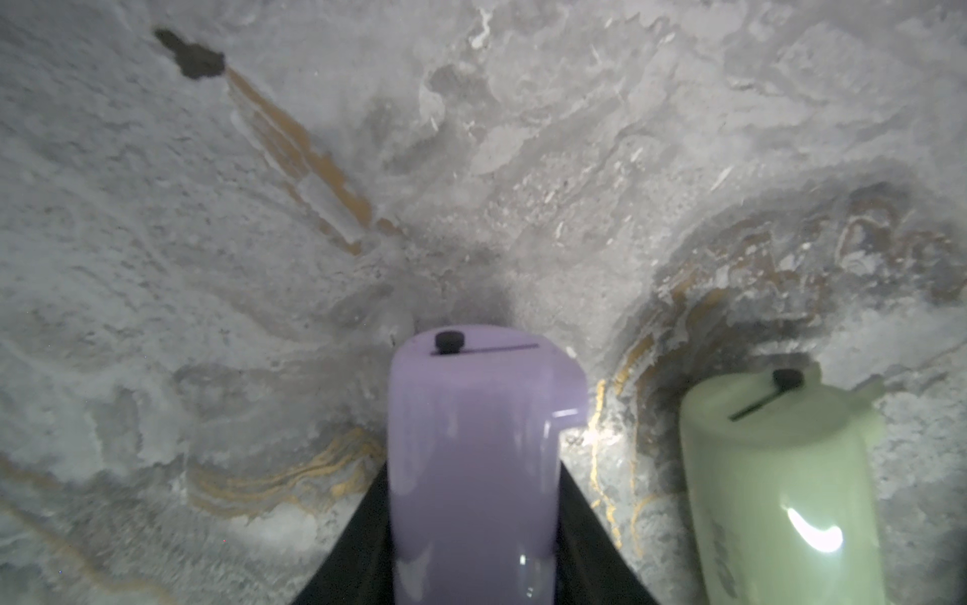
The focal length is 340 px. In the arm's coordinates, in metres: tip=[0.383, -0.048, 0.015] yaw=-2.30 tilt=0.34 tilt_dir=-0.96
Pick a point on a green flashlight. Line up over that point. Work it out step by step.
Green flashlight: at (774, 497)
Where the gripper would land: (475, 464)
Offset right in the picture ~ 0.066 m
Offset up in the picture ~ 0.008 m (as if seen from straight overhead; perspective puts the point's pixel below the landing spot)
Picture right, in the arm's axes = (cos(yaw), sin(yaw)) = (cos(-2.30), sin(-2.30)) = (-0.666, -0.746)
Picture up, in the arm's axes = (-sin(yaw), cos(yaw)) = (0.746, -0.666)
Move = offset right * picture right + offset up * picture up = 0.066 * (-0.666, -0.746) + 0.008 * (0.746, -0.666) = (-0.038, -0.055) m
New position = tip + move = (0.383, -0.048) + (-0.038, -0.055) = (0.345, -0.103) m
Distance to move = sqrt((-0.038)**2 + (-0.055)**2) = 0.067 m
Lined up before the move (within 0.02 m)? 0.067 >= 0.02, so no
